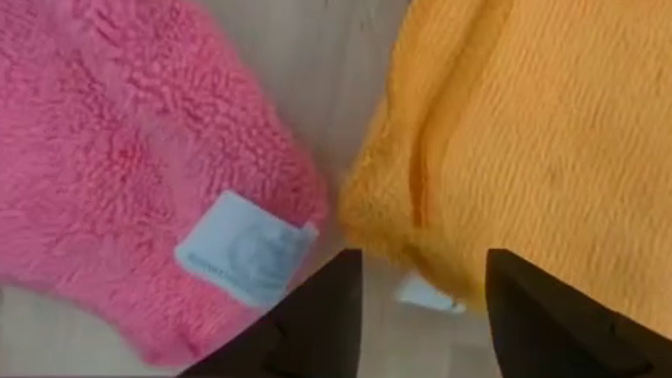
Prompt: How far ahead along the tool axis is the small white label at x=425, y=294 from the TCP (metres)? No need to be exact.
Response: 0.03 metres

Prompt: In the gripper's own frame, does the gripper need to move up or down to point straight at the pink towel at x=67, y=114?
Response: up

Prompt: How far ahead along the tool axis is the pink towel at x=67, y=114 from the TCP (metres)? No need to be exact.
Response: 0.02 metres

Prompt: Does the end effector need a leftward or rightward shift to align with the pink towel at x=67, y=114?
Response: left

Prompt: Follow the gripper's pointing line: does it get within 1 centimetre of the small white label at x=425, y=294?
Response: no

